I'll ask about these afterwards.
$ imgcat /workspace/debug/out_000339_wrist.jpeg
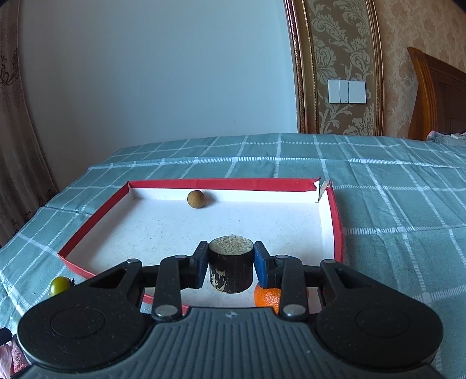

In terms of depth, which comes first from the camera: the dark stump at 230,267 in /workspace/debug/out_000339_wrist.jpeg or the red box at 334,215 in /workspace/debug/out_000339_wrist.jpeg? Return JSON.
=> {"result": "dark stump"}
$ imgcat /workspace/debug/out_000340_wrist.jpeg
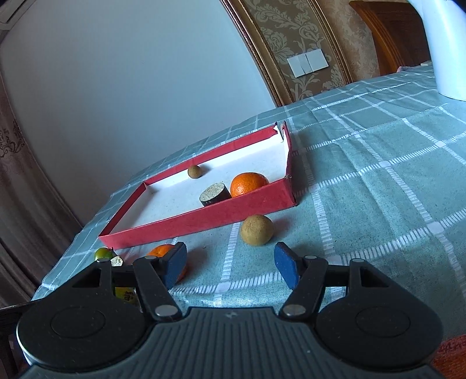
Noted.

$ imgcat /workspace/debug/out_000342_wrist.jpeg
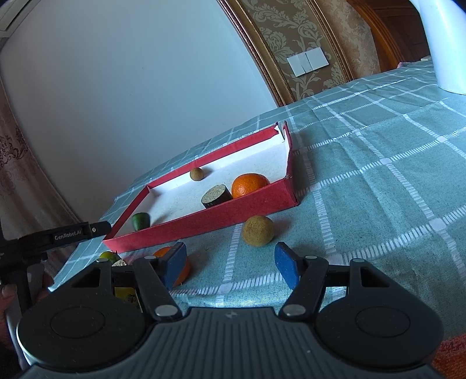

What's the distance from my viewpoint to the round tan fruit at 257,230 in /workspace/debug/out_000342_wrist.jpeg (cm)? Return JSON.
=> {"result_cm": 18.2}
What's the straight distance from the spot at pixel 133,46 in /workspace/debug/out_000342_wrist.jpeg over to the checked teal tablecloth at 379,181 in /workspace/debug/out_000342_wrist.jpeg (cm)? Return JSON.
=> {"result_cm": 102.3}
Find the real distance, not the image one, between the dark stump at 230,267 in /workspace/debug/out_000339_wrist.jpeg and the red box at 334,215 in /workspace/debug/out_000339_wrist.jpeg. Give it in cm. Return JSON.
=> {"result_cm": 15.0}
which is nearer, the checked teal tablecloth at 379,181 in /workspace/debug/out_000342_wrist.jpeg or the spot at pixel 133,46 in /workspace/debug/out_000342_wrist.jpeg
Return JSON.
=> {"result": "checked teal tablecloth at 379,181 in /workspace/debug/out_000342_wrist.jpeg"}
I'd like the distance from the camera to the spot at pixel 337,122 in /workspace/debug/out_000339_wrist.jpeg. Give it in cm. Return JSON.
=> {"result_cm": 73.2}
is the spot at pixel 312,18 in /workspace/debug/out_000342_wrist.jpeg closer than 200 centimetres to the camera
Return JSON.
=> {"result": true}
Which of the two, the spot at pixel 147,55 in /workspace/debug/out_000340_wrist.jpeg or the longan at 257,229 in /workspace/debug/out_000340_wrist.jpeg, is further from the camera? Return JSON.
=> {"result": "spot at pixel 147,55 in /workspace/debug/out_000340_wrist.jpeg"}
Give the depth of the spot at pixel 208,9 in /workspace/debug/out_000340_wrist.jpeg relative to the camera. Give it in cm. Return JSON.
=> {"result_cm": 66.4}
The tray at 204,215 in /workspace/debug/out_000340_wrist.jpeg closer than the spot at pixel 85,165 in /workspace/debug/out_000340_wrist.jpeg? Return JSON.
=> {"result": true}
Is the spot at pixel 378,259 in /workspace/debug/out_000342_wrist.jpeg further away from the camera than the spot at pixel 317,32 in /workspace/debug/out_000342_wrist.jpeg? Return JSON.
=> {"result": false}
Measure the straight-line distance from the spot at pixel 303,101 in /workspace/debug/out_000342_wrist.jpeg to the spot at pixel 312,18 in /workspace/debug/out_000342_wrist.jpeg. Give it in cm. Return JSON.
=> {"result_cm": 50.3}
